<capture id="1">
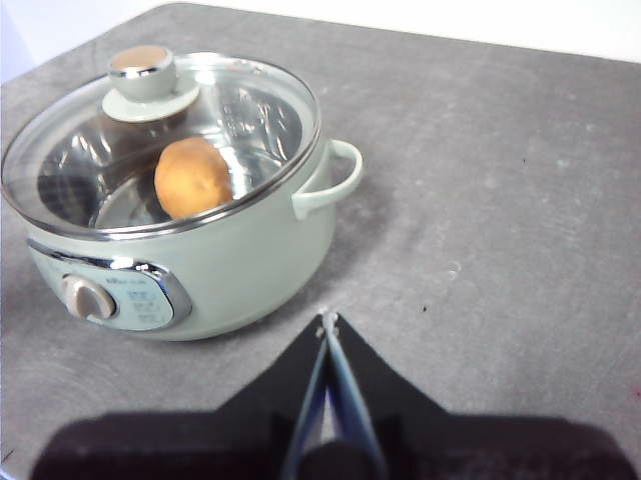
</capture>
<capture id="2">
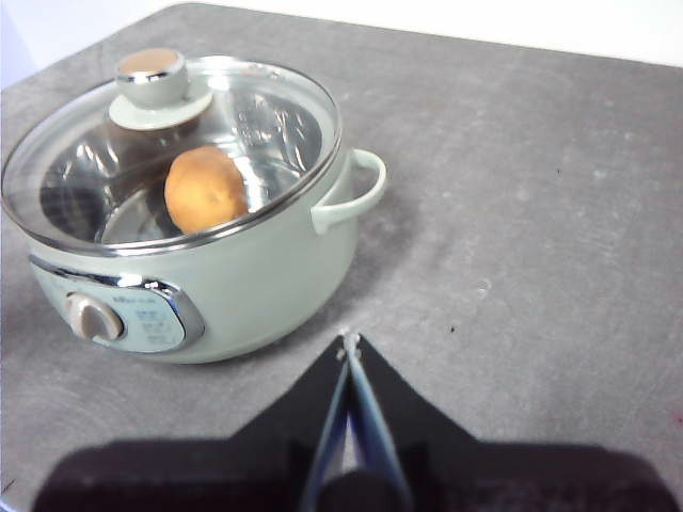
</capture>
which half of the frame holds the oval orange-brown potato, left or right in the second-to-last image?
left
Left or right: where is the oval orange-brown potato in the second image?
left
